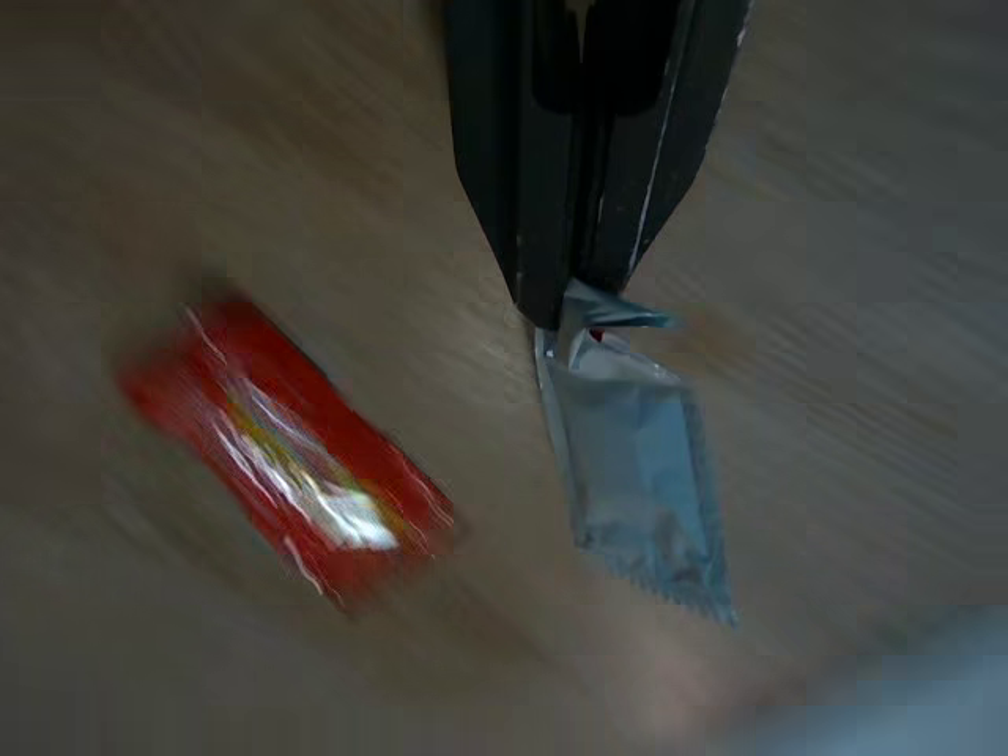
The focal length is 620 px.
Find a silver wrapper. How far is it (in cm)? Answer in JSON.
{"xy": [637, 457], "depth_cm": 13.4}
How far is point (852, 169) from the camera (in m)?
0.121
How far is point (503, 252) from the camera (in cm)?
8.3
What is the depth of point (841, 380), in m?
0.144
